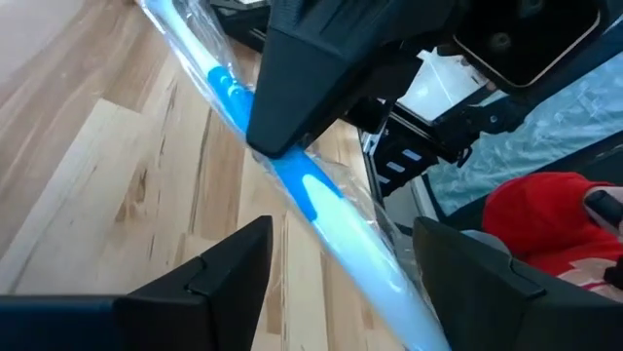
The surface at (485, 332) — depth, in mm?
Somewhere near 67 millimetres.
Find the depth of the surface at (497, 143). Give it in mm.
Its depth is about 2013 millimetres.
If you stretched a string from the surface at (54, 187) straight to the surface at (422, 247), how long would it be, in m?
It's about 0.228 metres.
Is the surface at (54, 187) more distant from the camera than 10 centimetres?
Yes
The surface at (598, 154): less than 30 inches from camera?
No
